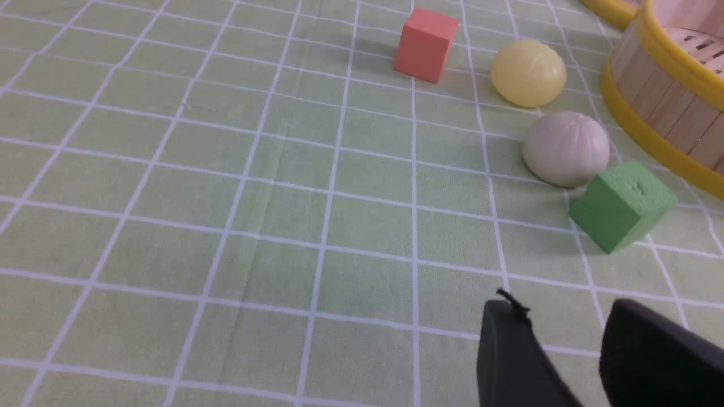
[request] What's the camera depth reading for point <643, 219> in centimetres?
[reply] 27.1
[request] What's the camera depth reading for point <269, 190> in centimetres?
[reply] 27.4
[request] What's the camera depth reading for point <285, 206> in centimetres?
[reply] 26.9
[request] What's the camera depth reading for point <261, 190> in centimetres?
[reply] 27.3
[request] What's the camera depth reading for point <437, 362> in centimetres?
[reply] 22.3
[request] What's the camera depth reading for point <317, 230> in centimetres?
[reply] 26.2
